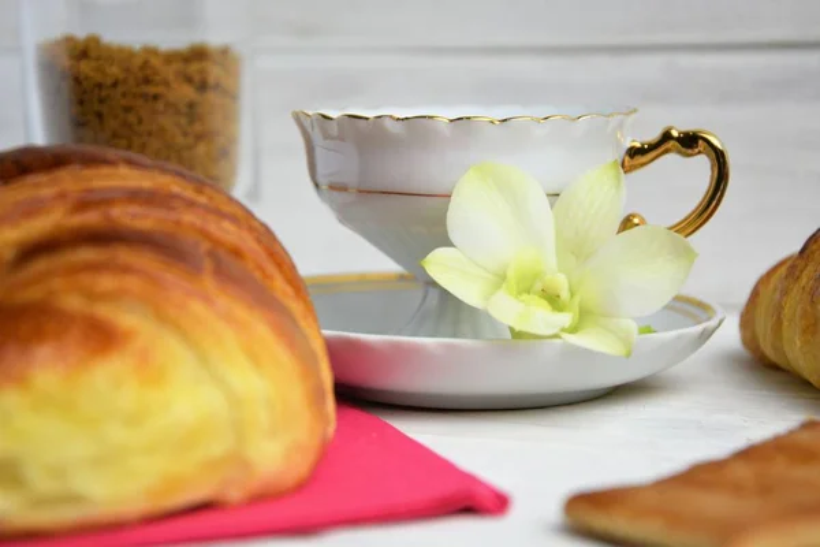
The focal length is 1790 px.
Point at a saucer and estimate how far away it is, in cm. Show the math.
Position in the image: (483, 360)
Endpoints: (327, 343), (688, 356)
Span in the image = sqrt((688 - 327)^2 + (356 - 343)^2) = 361 px
True span ≈ 9.2 cm
Distance from the camera = focal length * true span / span in the image = 1790 * 9.2 / 361 = 45.6 cm
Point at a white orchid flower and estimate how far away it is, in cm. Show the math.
Position in the image: (558, 257)
Endpoints: (448, 227), (678, 287)
Span in the image = sqrt((678 - 448)^2 + (287 - 227)^2) = 238 px
True span ≈ 6.2 cm
Distance from the camera = focal length * true span / span in the image = 1790 * 6.2 / 238 = 46.6 cm
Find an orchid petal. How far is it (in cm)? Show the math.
Position in the image: (636, 272)
Endpoints: (581, 300), (690, 245)
Span in the image = sqrt((690 - 581)^2 + (300 - 245)^2) = 122 px
True span ≈ 3.1 cm
Distance from the camera = focal length * true span / span in the image = 1790 * 3.1 / 122 = 45.5 cm
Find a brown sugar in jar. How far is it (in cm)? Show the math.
Position in the image: (145, 101)
Endpoints: (40, 74), (238, 125)
Span in the image = sqrt((238 - 40)^2 + (125 - 74)^2) = 204 px
True span ≈ 6.8 cm
Distance from the camera = focal length * true span / span in the image = 1790 * 6.8 / 204 = 59.7 cm
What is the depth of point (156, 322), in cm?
36.7
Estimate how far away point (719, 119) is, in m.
0.747
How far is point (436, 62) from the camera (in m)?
0.758
